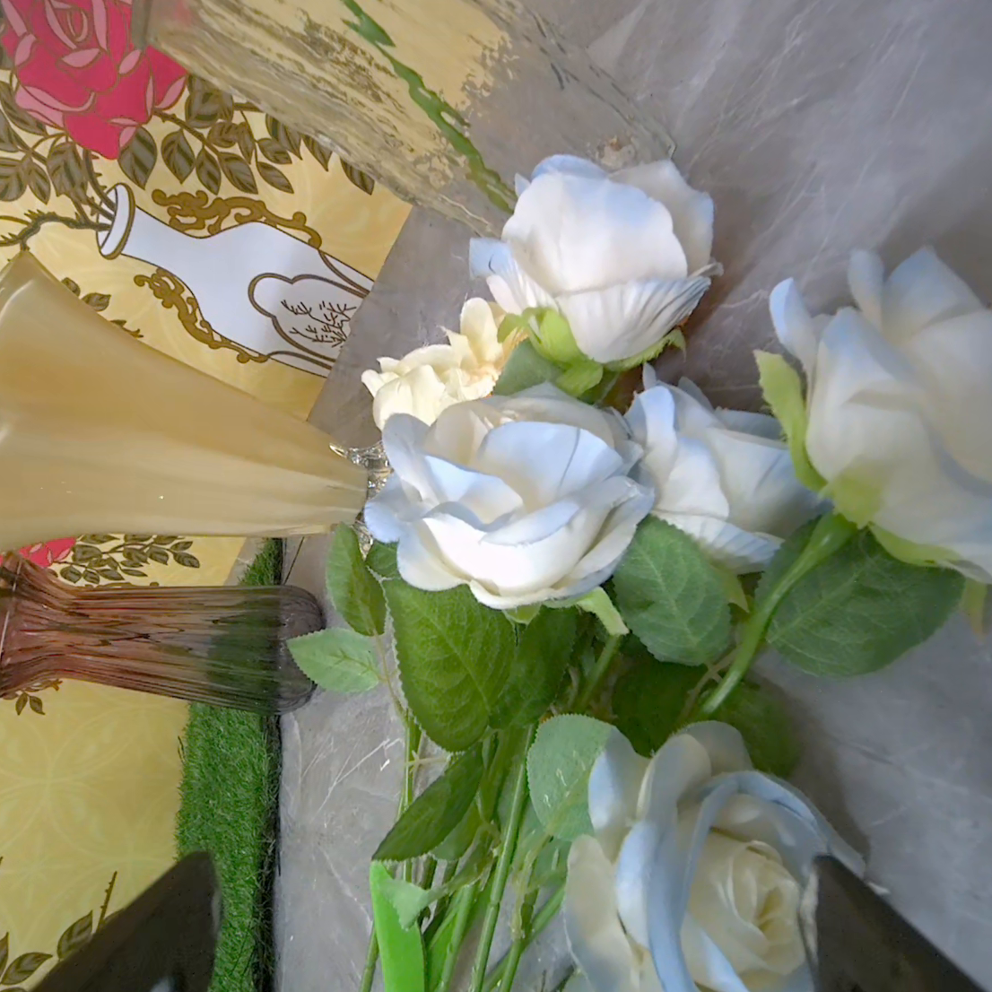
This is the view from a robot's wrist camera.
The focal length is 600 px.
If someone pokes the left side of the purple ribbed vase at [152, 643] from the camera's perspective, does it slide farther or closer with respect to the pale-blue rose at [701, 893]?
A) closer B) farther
A
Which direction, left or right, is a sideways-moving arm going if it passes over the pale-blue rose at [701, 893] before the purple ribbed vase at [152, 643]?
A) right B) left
B
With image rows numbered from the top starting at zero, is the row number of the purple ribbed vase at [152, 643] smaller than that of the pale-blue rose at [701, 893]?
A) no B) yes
B
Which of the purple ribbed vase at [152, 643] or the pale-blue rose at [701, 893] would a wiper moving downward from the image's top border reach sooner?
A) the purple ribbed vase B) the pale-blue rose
A
